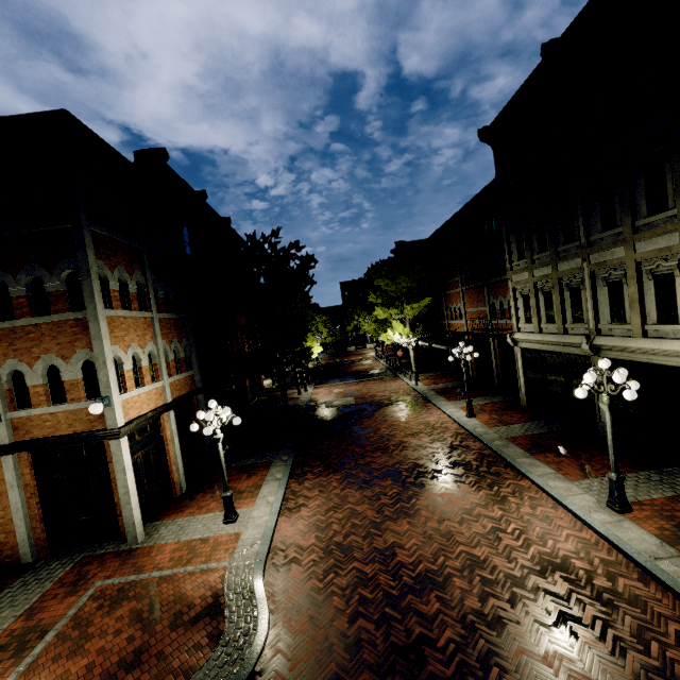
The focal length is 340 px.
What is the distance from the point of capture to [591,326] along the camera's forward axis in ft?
39.2

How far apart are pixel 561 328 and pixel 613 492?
278 inches

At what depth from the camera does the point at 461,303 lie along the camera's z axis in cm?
2567

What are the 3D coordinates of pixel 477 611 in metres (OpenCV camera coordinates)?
(2.52, 4.97, 6.22)

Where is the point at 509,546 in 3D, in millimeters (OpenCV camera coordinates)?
(3853, 4699, 7730)

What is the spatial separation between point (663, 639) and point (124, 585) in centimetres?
1056

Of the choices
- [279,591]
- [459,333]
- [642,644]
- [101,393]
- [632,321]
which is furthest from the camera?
[459,333]

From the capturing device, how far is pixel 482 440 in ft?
44.3

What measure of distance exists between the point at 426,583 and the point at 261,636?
11.0 feet

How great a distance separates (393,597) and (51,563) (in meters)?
9.38

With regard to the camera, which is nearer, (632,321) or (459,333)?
(632,321)

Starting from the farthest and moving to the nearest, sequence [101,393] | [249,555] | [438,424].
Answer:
[438,424], [101,393], [249,555]

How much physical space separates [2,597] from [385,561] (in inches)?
364

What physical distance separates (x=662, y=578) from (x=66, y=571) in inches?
528

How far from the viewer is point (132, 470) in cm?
982

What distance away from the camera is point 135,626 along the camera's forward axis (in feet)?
22.3

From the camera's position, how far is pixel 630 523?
25.3ft

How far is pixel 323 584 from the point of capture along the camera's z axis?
7.37 meters

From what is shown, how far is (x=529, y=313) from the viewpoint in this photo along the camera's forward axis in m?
15.9

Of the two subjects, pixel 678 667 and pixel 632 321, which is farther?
pixel 632 321

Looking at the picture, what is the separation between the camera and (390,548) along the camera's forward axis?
821 cm

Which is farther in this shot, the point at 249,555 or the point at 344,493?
the point at 344,493

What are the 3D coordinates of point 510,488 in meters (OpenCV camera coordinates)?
(5.07, 4.40, 10.10)
